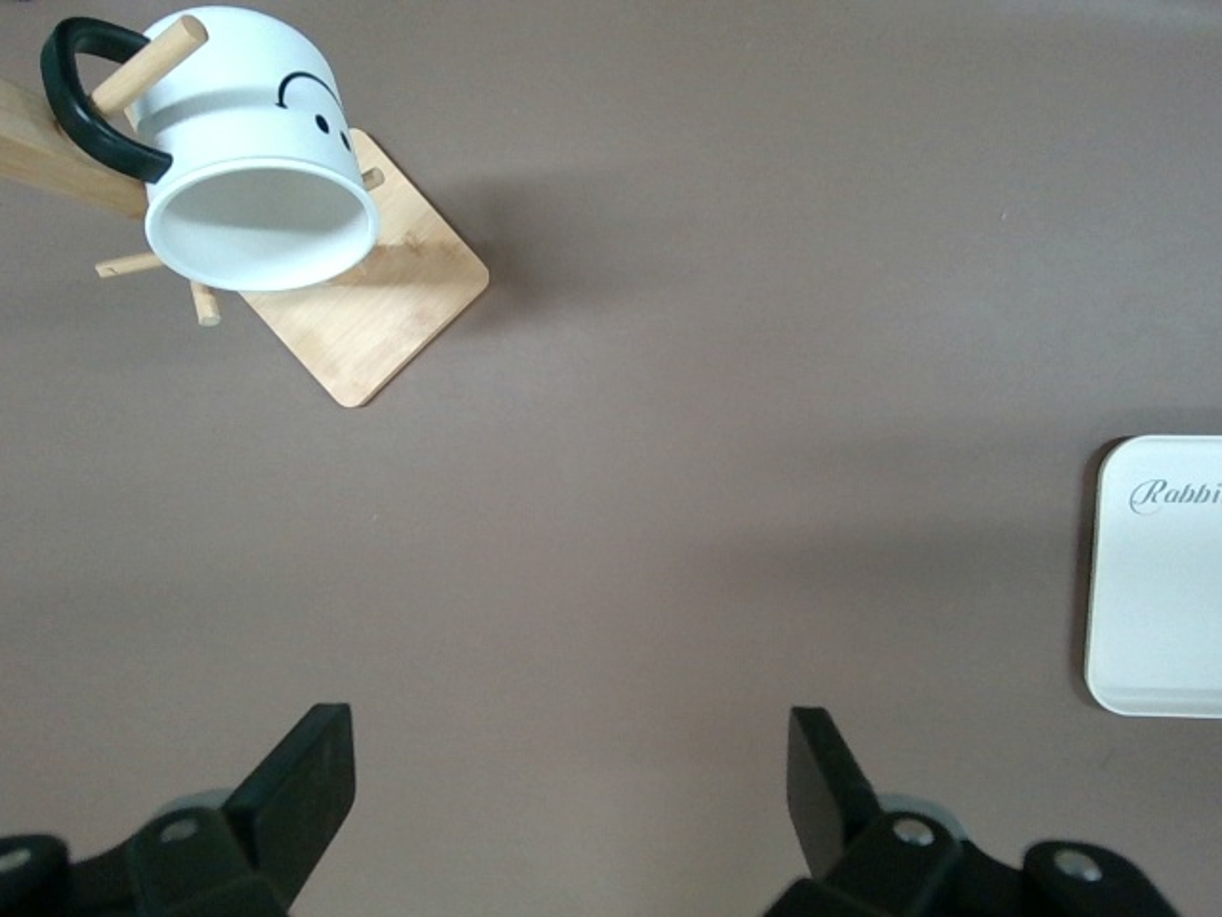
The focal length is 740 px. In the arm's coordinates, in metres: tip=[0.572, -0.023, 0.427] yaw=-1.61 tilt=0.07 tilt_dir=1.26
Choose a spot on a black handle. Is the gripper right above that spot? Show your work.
Black handle: at (79, 37)
Going straight down, the gripper lands at: (639, 506)
Error right in the picture ≈ -0.203 m
Error up in the picture ≈ 0.225 m
Picture right, in the arm's axes = (cos(yaw), sin(yaw)) = (cos(-1.61), sin(-1.61)) = (-0.039, -0.999)
Picture up, in the arm's axes = (-sin(yaw), cos(yaw)) = (0.999, -0.039)
Move = error right × picture right + error up × picture up = -0.203 × (-0.039, -0.999) + 0.225 × (0.999, -0.039) = (0.233, 0.194) m
New position = tip + move = (0.572, -0.023) + (0.233, 0.194) = (0.805, 0.171) m
Length of the move = √(0.233² + 0.194²) = 0.303 m
Lined up (within 0.02 m)? 0.303 ≥ 0.02, so no
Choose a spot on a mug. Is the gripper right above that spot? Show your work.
Mug: at (260, 205)
Going straight down, the gripper lands at: (639, 506)
Error right in the picture ≈ -0.166 m
Error up in the picture ≈ 0.176 m
Picture right, in the arm's axes = (cos(yaw), sin(yaw)) = (cos(-1.61), sin(-1.61)) = (-0.039, -0.999)
Picture up, in the arm's axes = (-sin(yaw), cos(yaw)) = (0.999, -0.039)
Move = error right × picture right + error up × picture up = -0.166 × (-0.039, -0.999) + 0.176 × (0.999, -0.039) = (0.182, 0.159) m
New position = tip + move = (0.572, -0.023) + (0.182, 0.159) = (0.754, 0.136) m
Length of the move = √(0.182² + 0.159²) = 0.242 m
Lined up (within 0.02 m)? 0.242 ≥ 0.02, so no
